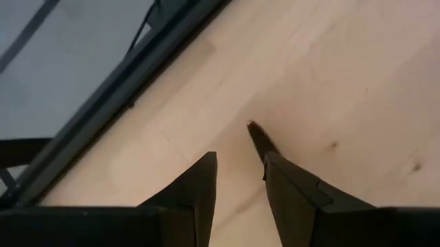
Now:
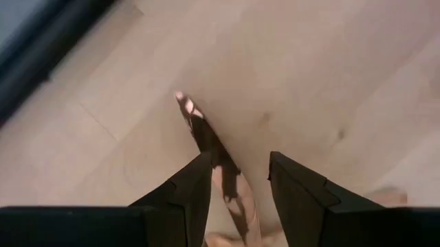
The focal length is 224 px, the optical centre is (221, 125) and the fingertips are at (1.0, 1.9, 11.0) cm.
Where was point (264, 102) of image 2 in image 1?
[332, 131]
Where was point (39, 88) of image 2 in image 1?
[126, 112]
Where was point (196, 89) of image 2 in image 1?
[265, 118]
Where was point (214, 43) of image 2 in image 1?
[282, 76]
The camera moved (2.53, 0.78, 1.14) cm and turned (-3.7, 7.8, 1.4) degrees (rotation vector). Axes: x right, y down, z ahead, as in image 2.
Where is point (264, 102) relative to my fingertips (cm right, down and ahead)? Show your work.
In image 1: (332, 131)
Lens distortion: small
With the camera's turn undone = (332, 131) rotated by (3.7, -7.8, -1.4) degrees = (296, 114)
Disparity in x = 296 - 264 = 32 px
Pixels from centre = 296 - 221 = 75 px
Depth = (focal length * move right - pixels from centre * move ahead) / disparity = (224 * 2.53 - 75 * 1.14) / 32 = (566.72 - 85.5) / 32 = 481.22 / 32 = 15.0 cm
Right of the camera = (x - centre x) * depth / focal length = (264 - 221) * 15.0 / 224 = 2.9 cm
Down from the camera = (y - centre y) * depth / focal length = (102 - 125) * 15.0 / 224 = -1.5 cm
From the fingertips = (right, down, depth) - fingertips = (2.9, -1.5, 15.0) - (1.0, 1.9, 11.0) = (1.9, -3.4, 4.0) cm
Between the fingers? no
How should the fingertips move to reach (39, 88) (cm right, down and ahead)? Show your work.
In image 1: (126, 112)
Lens distortion: small
With the camera's turn undone = (126, 112) rotated by (3.7, -7.8, -1.4) degrees = (86, 99)
Disparity in x = 86 - 39 = 47 px
Pixels from centre = 86 - 221 = -135 px
Depth = (focal length * move right - pixels from centre * move ahead) / disparity = (224 * 2.53 - (-135) * 1.14) / 47 = (566.72 - (-153.9)) / 47 = 720.62 / 47 = 15.3 cm
Right of the camera ≈ -12.7 cm
Down from the camera ≈ -2.6 cm
From the fingertips = (right, down, depth) - fingertips = (-12.7, -2.6, 15.3) - (1.0, 1.9, 11.0) = (-13.7, -4.5, 4.3) cm
Between the fingers? no
